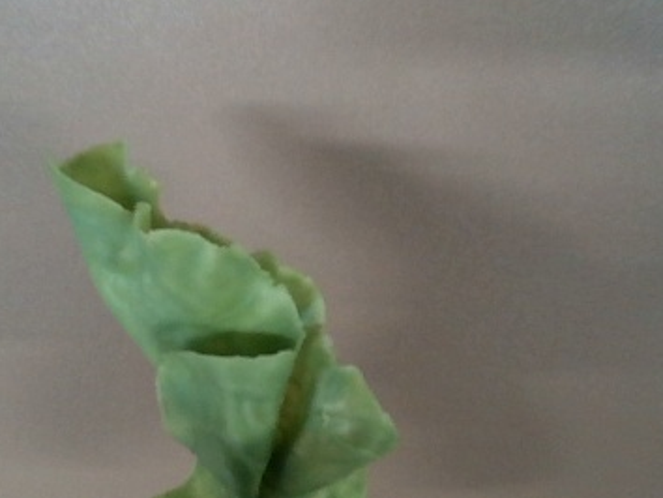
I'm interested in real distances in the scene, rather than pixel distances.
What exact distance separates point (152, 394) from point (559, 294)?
15.6cm

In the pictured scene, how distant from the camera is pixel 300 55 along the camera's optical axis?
0.753 ft

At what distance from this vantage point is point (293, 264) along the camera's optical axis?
255 mm

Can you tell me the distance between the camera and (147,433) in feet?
0.930

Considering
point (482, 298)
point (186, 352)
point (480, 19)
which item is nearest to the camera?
point (186, 352)

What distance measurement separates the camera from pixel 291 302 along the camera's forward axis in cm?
14.8

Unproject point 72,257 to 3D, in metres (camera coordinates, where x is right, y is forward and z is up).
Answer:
(-0.093, 0.257, -0.003)

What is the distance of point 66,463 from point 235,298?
0.186 meters

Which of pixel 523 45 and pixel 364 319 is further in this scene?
pixel 364 319

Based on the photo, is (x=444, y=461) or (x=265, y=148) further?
(x=444, y=461)

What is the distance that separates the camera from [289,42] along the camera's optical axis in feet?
0.749

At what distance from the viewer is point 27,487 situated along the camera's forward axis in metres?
0.296

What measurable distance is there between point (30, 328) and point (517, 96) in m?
0.192

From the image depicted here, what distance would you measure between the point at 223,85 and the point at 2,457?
0.597ft

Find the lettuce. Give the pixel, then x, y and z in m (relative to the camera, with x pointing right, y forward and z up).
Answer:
(227, 380), at (-0.021, 0.142, -0.026)

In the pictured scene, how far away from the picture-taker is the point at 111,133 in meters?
0.240

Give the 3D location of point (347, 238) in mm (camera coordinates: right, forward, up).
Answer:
(5, 251, 3)

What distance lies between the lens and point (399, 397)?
0.897 ft
